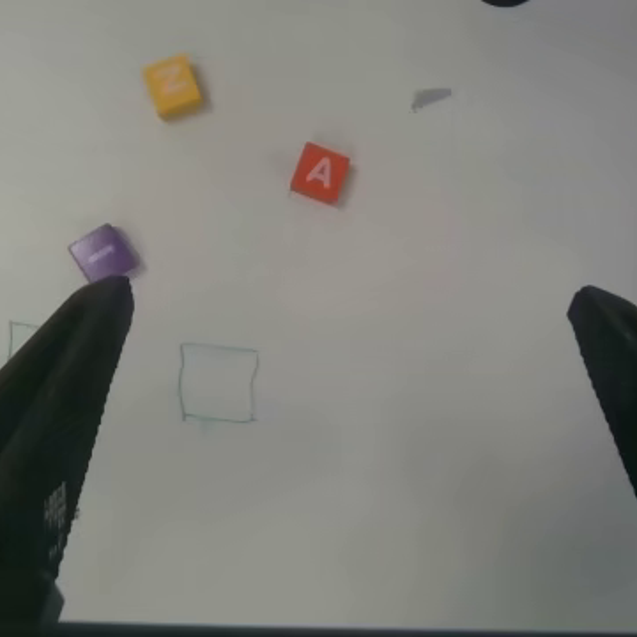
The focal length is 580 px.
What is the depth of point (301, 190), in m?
0.366
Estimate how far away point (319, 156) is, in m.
0.361
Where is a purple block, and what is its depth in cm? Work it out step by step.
Position in the image: (103, 253)
Opposite edges: (84, 270), (126, 242)
Size in the image = √((126 - 84)² + (270 - 242)²) = 50 px
Real size ≈ 3.2 cm
Depth = focal length · real size / size in the image = 580 · 3.2 / 50 = 37.1 cm
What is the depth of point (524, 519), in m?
0.385
